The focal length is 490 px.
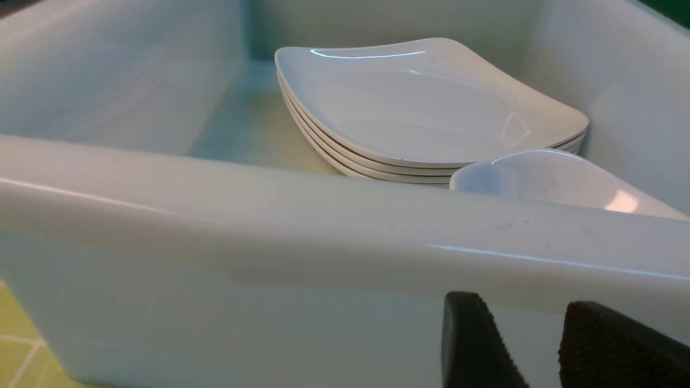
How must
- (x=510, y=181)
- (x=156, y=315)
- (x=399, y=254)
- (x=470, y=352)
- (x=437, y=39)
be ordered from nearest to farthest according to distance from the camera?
1. (x=470, y=352)
2. (x=399, y=254)
3. (x=156, y=315)
4. (x=510, y=181)
5. (x=437, y=39)

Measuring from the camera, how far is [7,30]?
0.225m

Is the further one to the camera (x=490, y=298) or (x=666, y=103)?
(x=666, y=103)

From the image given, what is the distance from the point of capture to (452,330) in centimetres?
9.6

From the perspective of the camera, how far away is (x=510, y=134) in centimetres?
40.8

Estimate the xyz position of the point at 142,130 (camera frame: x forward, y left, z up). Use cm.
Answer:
(34.2, 14.3, 4.9)

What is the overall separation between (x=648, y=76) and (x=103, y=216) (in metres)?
0.340

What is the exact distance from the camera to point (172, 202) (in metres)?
0.132

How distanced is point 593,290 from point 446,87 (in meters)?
0.362

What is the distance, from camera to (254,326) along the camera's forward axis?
0.567 feet

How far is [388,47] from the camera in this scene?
1.733 ft

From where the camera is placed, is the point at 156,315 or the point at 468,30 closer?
the point at 156,315

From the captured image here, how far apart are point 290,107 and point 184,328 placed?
238mm

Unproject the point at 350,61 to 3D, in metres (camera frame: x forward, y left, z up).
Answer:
(0.494, -0.004, 0.140)

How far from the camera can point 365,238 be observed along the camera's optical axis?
137 millimetres

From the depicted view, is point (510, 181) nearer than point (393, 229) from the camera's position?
No

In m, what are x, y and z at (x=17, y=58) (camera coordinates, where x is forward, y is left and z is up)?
(0.221, 0.149, 0.064)

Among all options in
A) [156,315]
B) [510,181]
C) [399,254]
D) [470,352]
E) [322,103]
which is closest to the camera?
[470,352]

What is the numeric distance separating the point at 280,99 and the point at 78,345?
33.7cm

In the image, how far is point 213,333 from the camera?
0.182 meters

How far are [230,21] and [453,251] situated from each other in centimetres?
44.5

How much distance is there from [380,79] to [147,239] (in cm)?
37.0

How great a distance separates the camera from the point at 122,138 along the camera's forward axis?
12.46 inches
